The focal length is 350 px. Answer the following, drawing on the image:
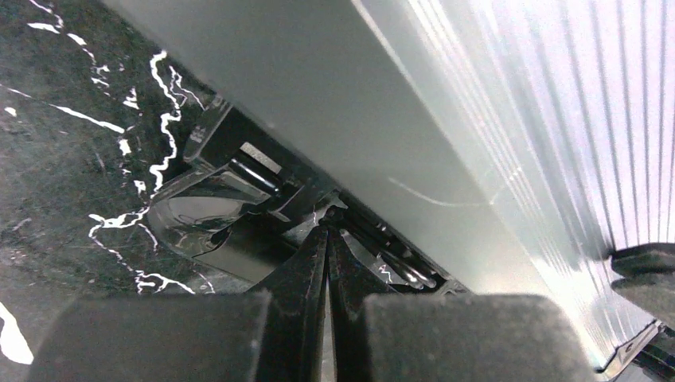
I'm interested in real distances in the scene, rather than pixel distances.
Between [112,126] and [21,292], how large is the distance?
6.6cm

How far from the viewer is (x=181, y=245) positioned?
118 mm

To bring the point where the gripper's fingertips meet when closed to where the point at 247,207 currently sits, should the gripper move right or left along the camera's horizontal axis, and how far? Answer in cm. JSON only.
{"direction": "left", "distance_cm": 2.1}

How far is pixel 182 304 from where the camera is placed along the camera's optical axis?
33mm

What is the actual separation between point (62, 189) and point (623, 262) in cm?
16.4

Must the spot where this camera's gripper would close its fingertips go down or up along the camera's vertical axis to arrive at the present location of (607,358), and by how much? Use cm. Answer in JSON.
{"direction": "down", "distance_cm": 6.0}

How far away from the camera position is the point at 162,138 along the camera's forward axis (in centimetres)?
11.6

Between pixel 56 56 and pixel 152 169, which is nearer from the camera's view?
pixel 56 56

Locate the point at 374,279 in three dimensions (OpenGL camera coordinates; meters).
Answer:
(0.011, -0.022, -0.088)

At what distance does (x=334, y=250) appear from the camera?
11.5 centimetres

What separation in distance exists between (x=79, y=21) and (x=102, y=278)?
87 mm

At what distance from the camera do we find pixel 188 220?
10.5 centimetres

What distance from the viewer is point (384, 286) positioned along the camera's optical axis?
0.085m

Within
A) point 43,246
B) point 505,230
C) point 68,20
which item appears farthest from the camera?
point 43,246

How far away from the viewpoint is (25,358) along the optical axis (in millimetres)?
125

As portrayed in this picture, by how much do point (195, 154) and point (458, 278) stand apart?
0.208 ft

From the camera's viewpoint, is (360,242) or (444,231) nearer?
(444,231)

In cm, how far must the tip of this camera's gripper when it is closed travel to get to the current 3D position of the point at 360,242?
3.1

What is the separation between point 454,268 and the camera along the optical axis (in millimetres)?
68

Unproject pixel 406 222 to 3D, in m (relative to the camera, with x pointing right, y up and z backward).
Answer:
(0.012, -0.004, -0.054)

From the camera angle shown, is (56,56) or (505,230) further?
(56,56)

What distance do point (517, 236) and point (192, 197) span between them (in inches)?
3.14

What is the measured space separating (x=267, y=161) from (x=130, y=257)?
81 millimetres

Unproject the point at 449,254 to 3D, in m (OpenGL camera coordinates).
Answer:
(0.022, -0.011, -0.063)

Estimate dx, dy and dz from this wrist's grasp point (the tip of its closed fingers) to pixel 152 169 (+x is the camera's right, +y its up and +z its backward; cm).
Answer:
(-6.0, 2.6, 3.0)

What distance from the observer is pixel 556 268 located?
0.242 feet

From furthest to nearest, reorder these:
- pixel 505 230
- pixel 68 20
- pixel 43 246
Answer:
pixel 43 246 → pixel 68 20 → pixel 505 230
